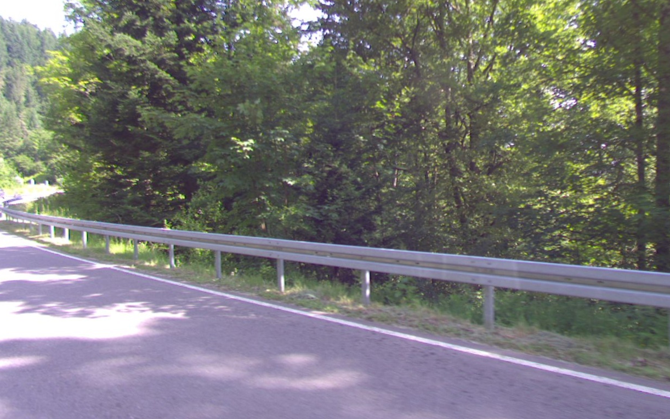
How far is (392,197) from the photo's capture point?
16.5m

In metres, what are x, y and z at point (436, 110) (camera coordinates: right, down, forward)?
(3.58, -3.38, 18.83)

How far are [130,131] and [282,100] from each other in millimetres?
14583

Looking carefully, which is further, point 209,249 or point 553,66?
point 553,66

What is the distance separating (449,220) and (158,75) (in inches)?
517

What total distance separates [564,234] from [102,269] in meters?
9.66

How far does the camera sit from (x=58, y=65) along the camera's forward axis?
32600mm

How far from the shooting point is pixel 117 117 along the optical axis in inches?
942

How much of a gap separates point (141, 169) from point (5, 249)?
8.10 m

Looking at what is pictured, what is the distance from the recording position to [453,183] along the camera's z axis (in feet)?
71.4

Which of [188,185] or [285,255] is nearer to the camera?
[285,255]

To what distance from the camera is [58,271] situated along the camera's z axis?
1178 centimetres

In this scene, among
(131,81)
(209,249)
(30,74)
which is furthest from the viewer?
(30,74)

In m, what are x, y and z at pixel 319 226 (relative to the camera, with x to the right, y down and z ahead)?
(-0.36, 0.41, 13.89)

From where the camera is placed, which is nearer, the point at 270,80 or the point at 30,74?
the point at 270,80

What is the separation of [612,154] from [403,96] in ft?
34.8

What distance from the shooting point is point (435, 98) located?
18177 millimetres

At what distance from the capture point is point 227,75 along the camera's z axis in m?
13.2

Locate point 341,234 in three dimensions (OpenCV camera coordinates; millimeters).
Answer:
(184, 605, 13811)

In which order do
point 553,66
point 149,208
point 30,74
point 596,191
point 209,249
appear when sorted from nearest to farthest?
point 209,249 → point 596,191 → point 553,66 → point 149,208 → point 30,74

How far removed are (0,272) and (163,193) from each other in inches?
476

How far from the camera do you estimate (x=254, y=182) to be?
49.6ft

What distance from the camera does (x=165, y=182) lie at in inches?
914
